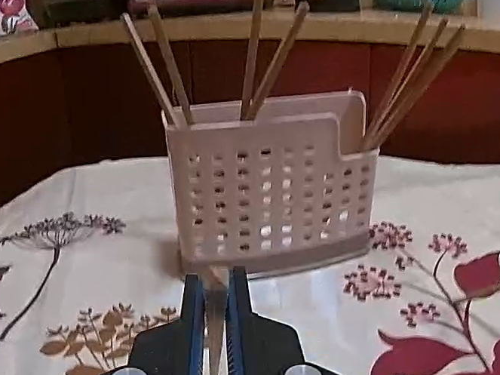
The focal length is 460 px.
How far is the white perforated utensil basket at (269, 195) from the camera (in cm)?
40.8
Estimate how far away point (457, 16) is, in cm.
92.0
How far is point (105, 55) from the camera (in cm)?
101.2
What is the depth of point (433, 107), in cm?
76.5
